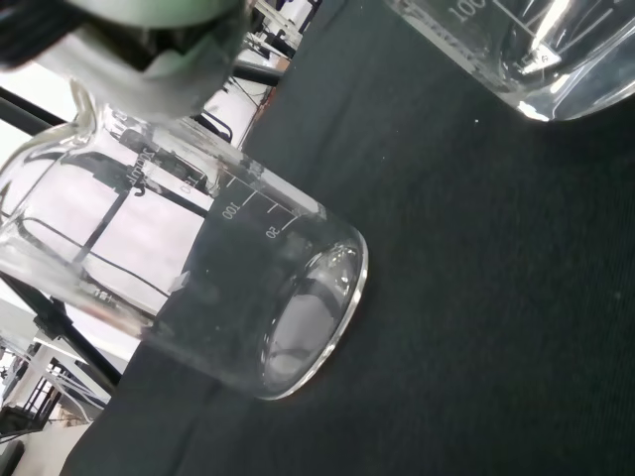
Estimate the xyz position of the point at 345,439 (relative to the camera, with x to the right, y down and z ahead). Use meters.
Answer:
(0.006, 0.048, 0.144)

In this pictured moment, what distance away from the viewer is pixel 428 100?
22.3 centimetres

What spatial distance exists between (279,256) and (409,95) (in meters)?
0.100

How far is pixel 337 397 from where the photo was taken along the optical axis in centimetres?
15.8

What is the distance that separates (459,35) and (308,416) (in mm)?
104

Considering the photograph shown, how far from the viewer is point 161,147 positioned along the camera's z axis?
161mm

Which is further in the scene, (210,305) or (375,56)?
(375,56)

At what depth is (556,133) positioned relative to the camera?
0.140 meters

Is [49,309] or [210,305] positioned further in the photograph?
[49,309]

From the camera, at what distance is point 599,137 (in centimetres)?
12.6

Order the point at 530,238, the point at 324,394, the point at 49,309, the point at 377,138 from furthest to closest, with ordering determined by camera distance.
the point at 49,309
the point at 377,138
the point at 324,394
the point at 530,238

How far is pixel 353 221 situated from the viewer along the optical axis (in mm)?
219

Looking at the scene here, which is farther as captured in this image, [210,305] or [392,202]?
[392,202]

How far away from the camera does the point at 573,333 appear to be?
0.103m

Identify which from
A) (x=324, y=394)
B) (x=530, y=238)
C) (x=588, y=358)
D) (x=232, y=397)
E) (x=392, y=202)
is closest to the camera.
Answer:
(x=588, y=358)

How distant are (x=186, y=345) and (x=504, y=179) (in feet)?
0.321

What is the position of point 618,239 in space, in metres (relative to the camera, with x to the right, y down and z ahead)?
(0.052, 0.000, 0.106)

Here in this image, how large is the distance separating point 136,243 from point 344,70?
0.243 meters

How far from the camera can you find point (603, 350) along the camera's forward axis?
0.096 meters

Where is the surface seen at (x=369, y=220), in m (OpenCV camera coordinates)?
(0.017, -0.006, 0.207)

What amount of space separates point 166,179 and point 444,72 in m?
0.115

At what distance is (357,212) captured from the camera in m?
0.220

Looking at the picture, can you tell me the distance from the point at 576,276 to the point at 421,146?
10.3cm
